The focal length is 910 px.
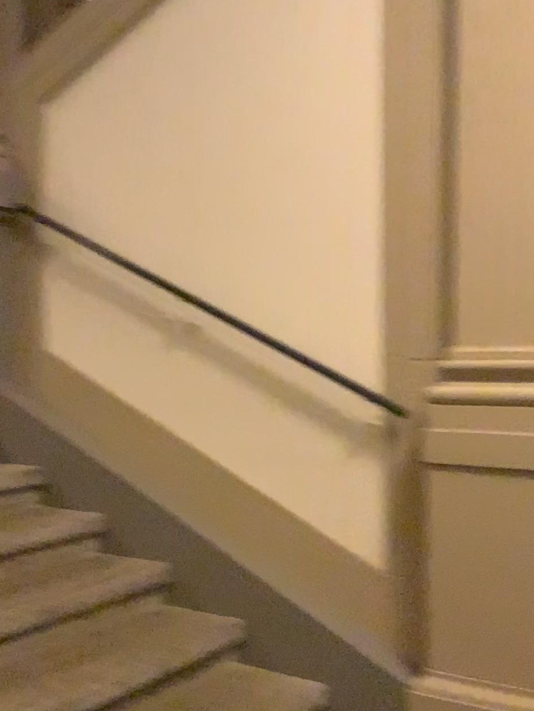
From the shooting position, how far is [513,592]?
2.60m

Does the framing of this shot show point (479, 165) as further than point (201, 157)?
No

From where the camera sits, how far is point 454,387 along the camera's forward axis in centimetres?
271

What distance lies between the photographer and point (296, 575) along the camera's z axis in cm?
313

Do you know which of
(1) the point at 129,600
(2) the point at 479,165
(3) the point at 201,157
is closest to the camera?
(2) the point at 479,165

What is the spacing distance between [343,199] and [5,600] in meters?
1.70

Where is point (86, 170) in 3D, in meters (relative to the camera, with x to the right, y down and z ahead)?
(-0.75, -0.77, 3.76)

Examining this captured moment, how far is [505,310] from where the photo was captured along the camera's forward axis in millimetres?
2700

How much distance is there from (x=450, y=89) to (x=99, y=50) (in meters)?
1.61

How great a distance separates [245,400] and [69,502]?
0.82 metres

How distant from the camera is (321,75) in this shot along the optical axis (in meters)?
3.13

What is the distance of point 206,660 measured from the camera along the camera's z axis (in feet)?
9.57

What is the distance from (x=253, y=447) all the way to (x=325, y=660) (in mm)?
783

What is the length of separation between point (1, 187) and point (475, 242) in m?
2.16

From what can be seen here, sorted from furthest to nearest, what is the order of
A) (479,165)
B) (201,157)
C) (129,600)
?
(201,157) → (129,600) → (479,165)

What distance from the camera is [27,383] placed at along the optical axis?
383 cm

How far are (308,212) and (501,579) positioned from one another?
1.37 metres

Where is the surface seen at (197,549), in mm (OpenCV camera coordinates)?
(-251, 704, 3288)

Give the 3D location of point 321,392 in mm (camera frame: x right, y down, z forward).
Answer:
(188, 126, 3141)

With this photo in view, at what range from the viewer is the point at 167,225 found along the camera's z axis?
350cm

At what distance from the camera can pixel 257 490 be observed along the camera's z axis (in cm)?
330

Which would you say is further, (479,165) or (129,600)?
(129,600)
